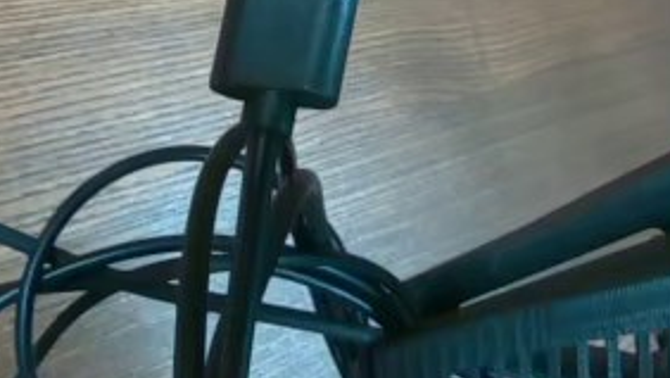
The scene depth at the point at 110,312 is 22.2 cm.
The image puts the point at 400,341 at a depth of 15.7 cm.
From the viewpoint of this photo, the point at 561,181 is 40.7 cm away.
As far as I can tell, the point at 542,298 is 14.4 cm from the camera.
